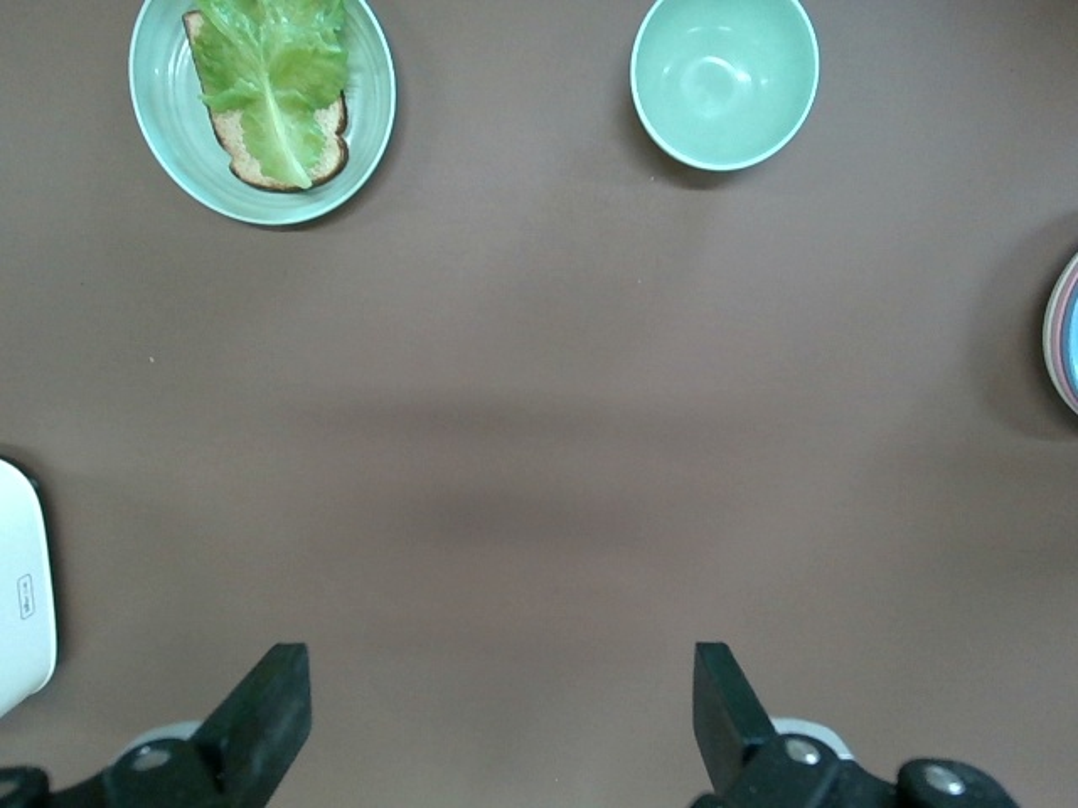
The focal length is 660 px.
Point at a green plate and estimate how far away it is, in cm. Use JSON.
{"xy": [174, 118], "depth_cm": 50.2}
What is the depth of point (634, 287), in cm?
54.1
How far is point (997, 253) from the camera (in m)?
0.537
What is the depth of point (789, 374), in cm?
55.6
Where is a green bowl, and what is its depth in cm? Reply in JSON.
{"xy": [725, 71], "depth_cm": 49.4}
